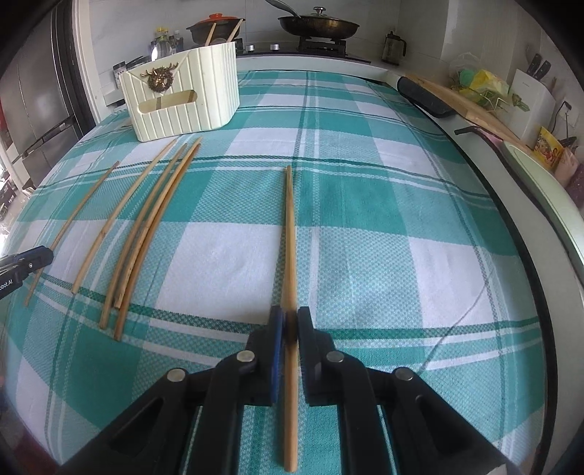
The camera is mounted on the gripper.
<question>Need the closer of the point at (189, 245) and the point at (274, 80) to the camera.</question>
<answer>point at (189, 245)</answer>
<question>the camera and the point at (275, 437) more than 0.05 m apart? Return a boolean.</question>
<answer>True</answer>
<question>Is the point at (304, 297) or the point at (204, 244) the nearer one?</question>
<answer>point at (304, 297)</answer>
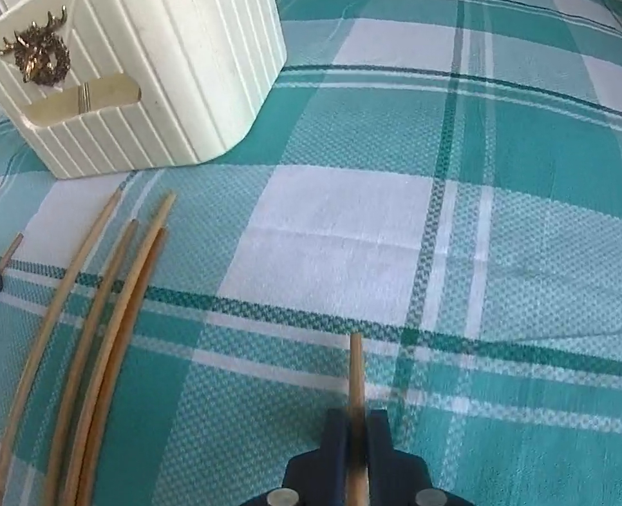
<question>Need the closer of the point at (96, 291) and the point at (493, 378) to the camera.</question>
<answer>point at (493, 378)</answer>
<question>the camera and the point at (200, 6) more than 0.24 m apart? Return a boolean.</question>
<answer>False</answer>
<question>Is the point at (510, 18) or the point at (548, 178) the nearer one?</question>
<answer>point at (548, 178)</answer>
